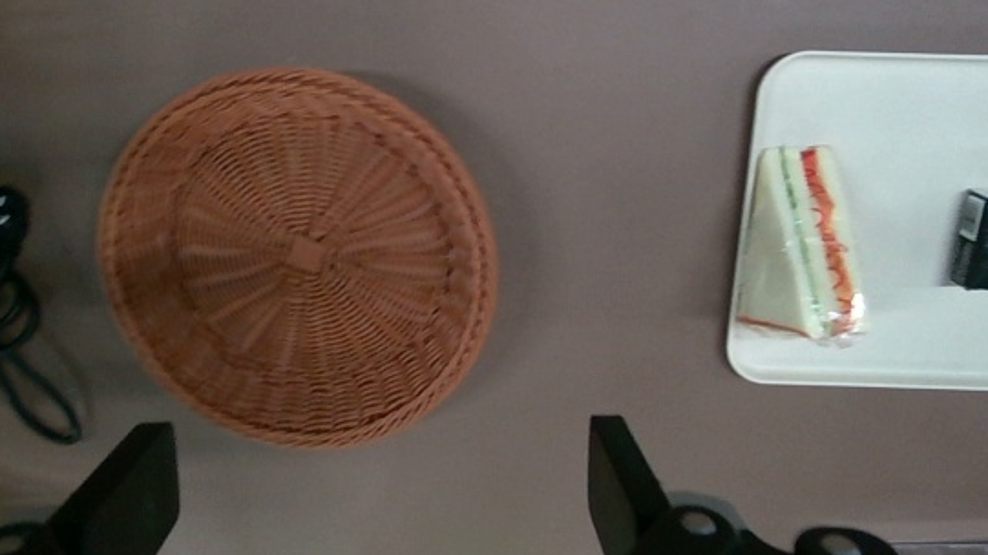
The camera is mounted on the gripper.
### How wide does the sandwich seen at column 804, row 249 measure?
Close to 76 mm.

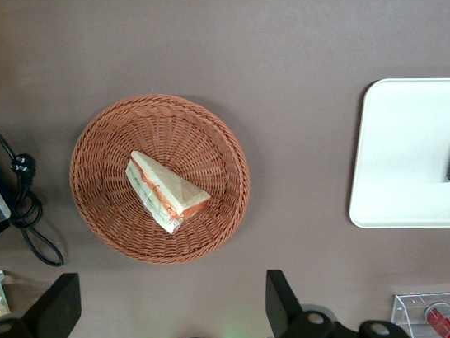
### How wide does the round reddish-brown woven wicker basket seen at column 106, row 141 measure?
Close to 293 mm.

